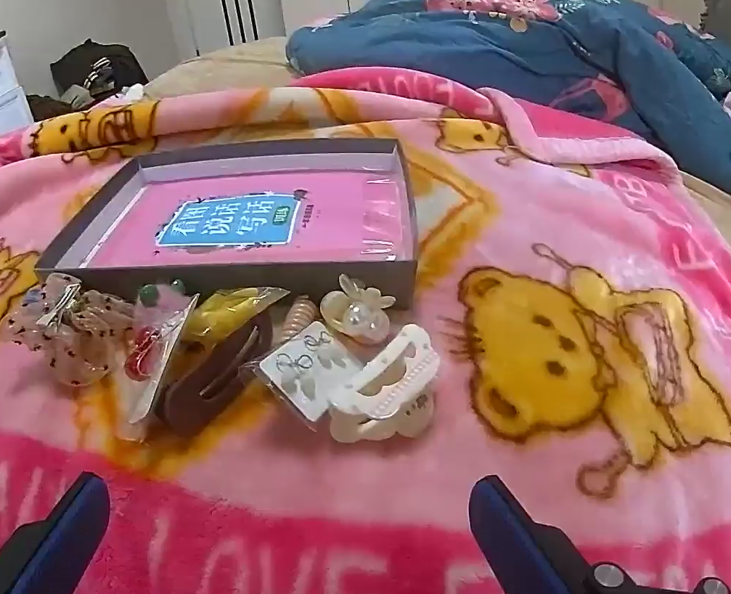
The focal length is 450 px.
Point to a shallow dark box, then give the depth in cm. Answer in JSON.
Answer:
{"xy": [221, 275], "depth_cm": 28.9}

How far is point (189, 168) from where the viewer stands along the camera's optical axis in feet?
1.548

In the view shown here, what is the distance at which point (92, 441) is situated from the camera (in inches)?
8.37

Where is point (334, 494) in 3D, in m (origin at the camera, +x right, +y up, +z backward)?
(-0.013, -0.094, -0.198)

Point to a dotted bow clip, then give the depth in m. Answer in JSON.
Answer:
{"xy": [69, 330], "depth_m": 0.238}

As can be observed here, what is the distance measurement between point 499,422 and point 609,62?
64.4 cm

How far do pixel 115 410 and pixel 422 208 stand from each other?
1.029ft

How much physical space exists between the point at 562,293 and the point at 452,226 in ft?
0.383

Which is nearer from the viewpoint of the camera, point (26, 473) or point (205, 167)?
point (26, 473)

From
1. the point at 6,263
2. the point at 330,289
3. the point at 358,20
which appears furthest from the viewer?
the point at 358,20

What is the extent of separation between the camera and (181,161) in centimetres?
46.8

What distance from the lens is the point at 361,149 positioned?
0.467 metres

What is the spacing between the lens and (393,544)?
177mm

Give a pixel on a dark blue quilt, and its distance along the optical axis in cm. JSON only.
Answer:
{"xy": [548, 39], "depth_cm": 56.7}

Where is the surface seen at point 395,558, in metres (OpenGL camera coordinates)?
(0.017, -0.113, -0.172)

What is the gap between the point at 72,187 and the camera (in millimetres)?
492

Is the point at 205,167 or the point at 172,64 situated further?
the point at 172,64

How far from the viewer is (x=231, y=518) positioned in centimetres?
18.9

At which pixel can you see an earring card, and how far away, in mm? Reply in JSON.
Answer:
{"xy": [305, 366], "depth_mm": 226}

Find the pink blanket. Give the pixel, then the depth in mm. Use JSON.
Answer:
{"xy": [621, 497], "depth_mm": 192}

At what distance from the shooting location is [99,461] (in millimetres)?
203

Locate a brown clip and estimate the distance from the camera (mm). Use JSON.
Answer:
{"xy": [214, 380], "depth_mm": 238}

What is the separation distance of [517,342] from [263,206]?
0.857 feet
